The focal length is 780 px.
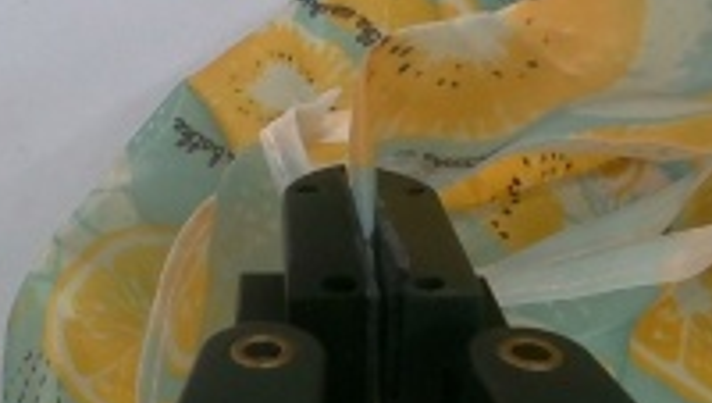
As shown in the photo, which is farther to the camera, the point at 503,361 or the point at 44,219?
the point at 44,219

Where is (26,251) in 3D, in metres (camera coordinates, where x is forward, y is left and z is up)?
(0.204, 0.090, -0.014)

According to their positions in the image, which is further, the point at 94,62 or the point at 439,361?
the point at 94,62

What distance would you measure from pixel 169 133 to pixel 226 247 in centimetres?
3.0

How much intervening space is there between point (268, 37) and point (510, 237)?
73 mm

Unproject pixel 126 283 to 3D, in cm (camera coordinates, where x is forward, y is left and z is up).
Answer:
(18.1, 5.5, -2.0)

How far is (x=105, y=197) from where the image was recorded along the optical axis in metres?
0.179

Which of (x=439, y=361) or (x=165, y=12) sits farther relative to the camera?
(x=165, y=12)

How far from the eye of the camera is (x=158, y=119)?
179 millimetres

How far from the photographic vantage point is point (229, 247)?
0.554ft

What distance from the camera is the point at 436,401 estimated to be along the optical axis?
0.282 ft

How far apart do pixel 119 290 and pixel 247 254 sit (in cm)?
3.7

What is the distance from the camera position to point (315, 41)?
7.27 inches

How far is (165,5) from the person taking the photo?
263 mm

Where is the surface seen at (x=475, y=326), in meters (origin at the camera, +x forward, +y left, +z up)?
(0.086, -0.013, -0.014)

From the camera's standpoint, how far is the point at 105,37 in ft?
0.820

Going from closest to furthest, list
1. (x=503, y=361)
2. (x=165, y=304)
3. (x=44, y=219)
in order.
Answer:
(x=503, y=361)
(x=165, y=304)
(x=44, y=219)

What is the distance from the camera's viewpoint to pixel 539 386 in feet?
0.236

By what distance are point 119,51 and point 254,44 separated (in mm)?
84

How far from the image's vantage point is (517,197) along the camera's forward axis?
6.90 inches

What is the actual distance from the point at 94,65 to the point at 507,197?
0.464 ft

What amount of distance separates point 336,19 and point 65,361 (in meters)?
0.103

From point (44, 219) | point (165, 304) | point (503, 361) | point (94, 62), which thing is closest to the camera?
point (503, 361)
